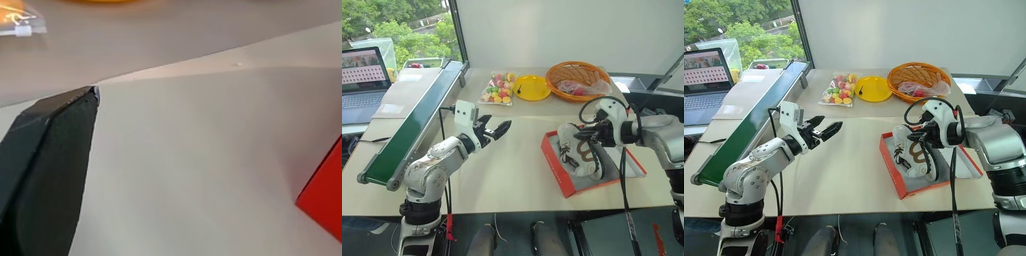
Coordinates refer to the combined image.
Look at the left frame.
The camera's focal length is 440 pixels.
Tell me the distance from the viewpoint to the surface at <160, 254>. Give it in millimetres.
The camera is 239 millimetres from the surface at <160, 254>.
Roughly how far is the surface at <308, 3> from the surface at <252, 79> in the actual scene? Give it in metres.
About 0.193 metres apart.
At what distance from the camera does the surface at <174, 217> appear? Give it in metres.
Its depth is about 0.258 metres.
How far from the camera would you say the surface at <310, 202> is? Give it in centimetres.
Looks like 27.3 centimetres.
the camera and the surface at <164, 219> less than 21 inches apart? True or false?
True.
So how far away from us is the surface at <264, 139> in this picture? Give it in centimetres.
About 31.9 centimetres from the camera.
